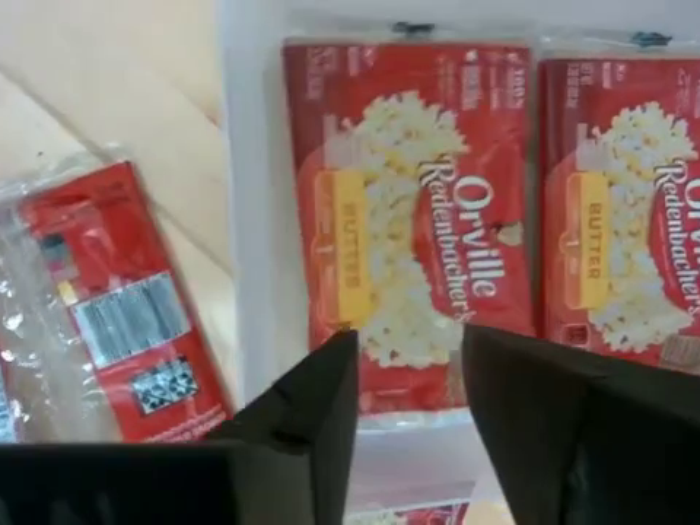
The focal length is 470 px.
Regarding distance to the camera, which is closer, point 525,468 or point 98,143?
point 525,468

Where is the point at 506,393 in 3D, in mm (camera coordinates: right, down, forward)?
(26, 22, 78)

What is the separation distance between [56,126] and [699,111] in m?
0.294

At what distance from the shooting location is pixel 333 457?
7.7cm

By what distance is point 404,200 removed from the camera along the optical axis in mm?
202

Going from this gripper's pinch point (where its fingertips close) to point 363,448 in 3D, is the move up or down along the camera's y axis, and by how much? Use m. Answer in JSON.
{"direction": "down", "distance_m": 0.072}

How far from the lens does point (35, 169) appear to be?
21.0 centimetres

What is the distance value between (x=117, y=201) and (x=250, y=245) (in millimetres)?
60

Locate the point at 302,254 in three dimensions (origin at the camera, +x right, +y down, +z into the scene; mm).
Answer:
(-21, -4, 210)

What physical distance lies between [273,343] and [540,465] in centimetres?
17.5

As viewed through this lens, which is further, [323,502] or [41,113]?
[41,113]

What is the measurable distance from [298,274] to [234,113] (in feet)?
0.254

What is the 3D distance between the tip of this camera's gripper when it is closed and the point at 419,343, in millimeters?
108

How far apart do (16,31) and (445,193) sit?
0.196m

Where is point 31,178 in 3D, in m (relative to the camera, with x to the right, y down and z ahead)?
(-0.138, -0.036, 0.208)

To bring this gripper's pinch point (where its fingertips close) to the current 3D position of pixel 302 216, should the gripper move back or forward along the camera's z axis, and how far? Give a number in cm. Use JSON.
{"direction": "forward", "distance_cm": 9.3}

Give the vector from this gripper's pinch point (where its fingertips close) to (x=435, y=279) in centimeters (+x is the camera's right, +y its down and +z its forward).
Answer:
(2.4, -1.3, 9.9)

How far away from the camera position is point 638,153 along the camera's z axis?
0.214m

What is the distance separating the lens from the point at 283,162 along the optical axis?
0.210 m

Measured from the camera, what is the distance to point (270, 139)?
8.42 inches

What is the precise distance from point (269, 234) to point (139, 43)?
100 millimetres

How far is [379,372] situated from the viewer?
0.698 feet

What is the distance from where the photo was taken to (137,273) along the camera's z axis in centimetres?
21.1

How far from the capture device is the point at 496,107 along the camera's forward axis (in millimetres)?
199
